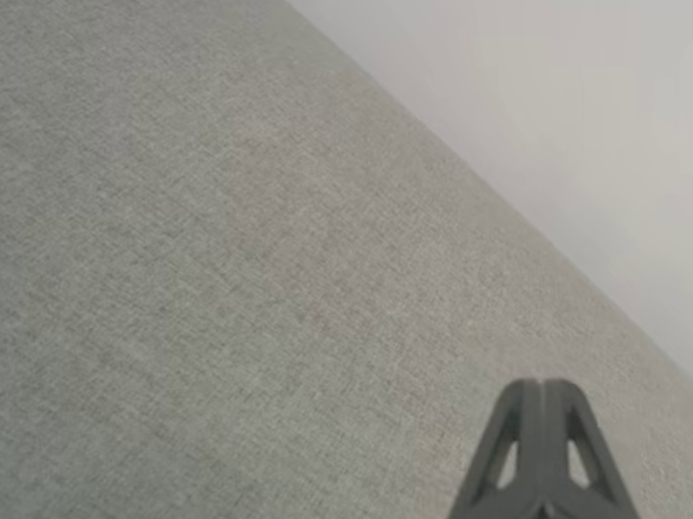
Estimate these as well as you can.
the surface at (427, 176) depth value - 0.403m
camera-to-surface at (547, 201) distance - 0.626m
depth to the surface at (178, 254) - 0.259m
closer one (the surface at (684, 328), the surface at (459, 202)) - the surface at (459, 202)
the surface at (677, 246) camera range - 0.599m
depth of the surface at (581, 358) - 0.349m
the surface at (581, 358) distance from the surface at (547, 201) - 0.305m
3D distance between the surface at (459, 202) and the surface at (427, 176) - 0.024m
